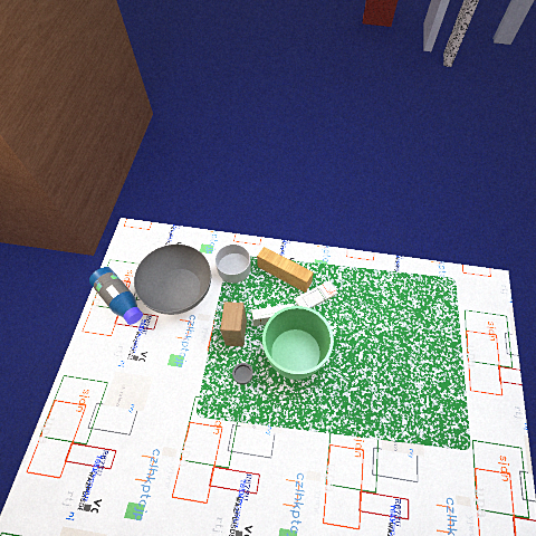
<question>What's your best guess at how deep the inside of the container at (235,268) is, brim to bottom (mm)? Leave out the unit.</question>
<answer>32</answer>
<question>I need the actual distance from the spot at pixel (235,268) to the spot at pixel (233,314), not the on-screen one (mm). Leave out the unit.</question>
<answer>145</answer>
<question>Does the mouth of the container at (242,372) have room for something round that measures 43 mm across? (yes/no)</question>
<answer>no</answer>
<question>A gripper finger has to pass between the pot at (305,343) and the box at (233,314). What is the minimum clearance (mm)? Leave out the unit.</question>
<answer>35</answer>
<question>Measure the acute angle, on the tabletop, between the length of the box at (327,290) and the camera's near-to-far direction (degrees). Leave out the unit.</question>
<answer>63</answer>
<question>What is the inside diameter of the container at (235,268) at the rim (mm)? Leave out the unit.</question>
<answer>62</answer>
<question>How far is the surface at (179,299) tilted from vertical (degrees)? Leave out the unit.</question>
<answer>90</answer>
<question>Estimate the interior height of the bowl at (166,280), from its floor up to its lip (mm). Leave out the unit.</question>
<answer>48</answer>
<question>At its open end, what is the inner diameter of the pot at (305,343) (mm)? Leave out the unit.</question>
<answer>101</answer>
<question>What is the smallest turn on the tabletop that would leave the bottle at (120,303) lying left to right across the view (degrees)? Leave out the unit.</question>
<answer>48</answer>
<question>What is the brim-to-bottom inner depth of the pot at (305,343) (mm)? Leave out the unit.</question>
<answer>74</answer>
